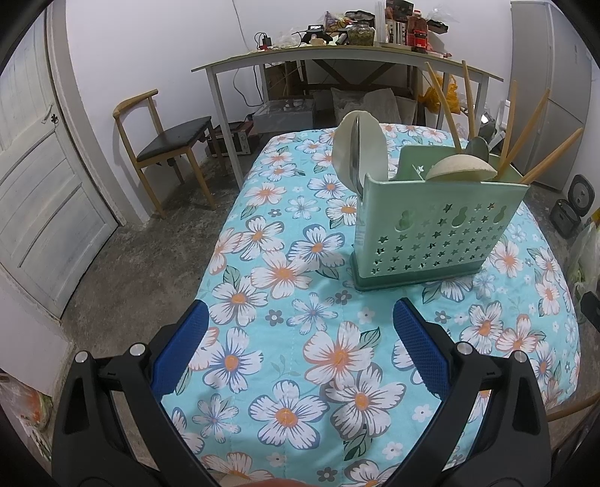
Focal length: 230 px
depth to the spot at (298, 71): 154.8 cm
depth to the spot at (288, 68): 131.2 cm
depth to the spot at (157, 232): 112.1 cm
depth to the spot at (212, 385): 18.4 cm
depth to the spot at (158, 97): 102.5 cm
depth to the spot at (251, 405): 17.0 cm
